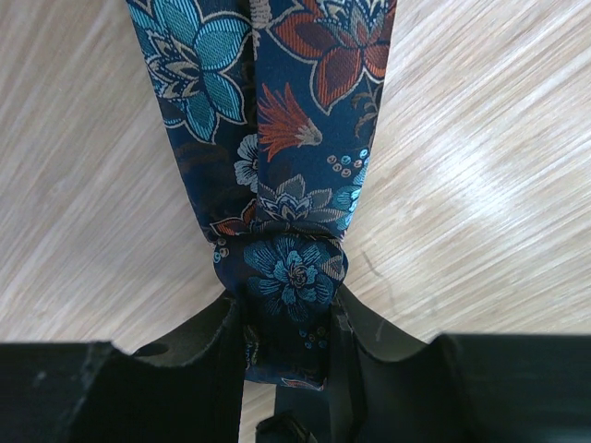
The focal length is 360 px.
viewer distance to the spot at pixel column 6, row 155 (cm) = 10.2
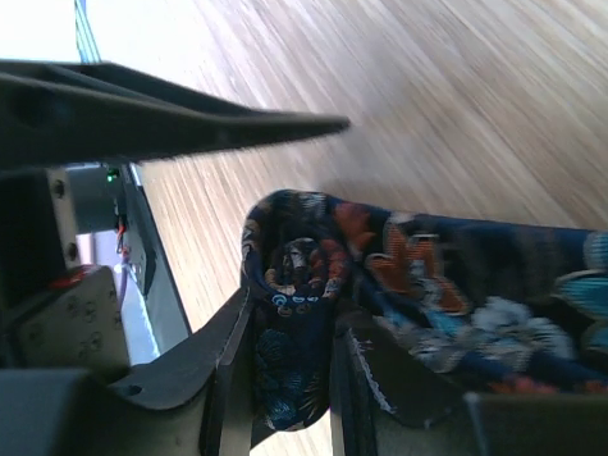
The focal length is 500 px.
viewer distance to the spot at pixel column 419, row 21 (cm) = 11.9
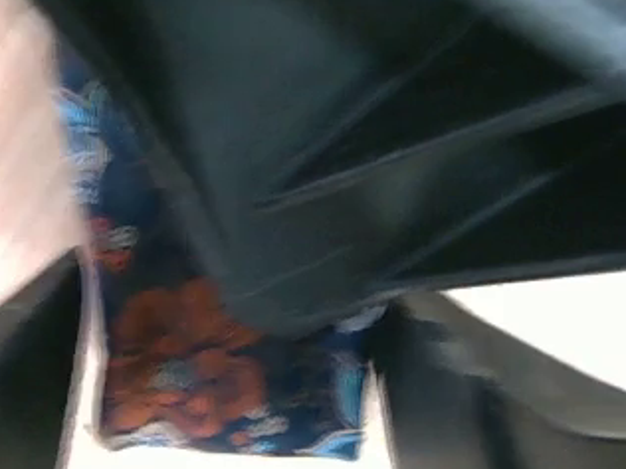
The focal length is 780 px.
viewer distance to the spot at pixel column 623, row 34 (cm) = 5.0
